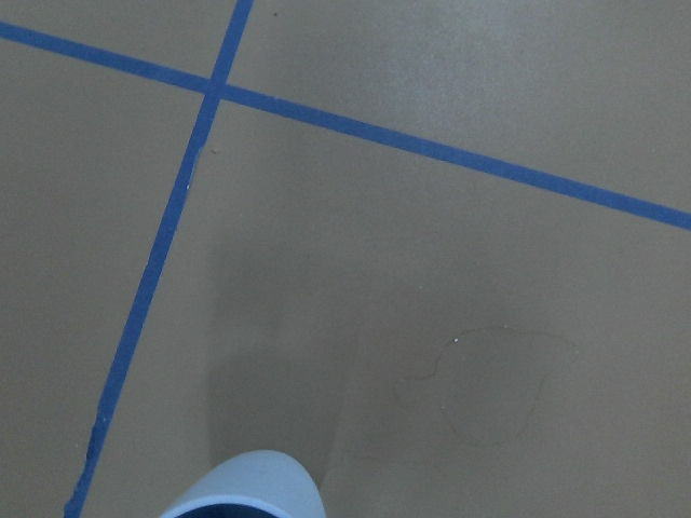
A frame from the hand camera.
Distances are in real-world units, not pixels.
How far does pixel [397, 437] sit from pixel [161, 478]?

13.2 centimetres

How far does pixel [603, 484] sit from pixel [537, 307]?

10.5 centimetres

How far does pixel [392, 341] sit from pixel [66, 103]?

23.2 centimetres

What's the z-distance of pixel [392, 341] from the camera?

28.0 centimetres

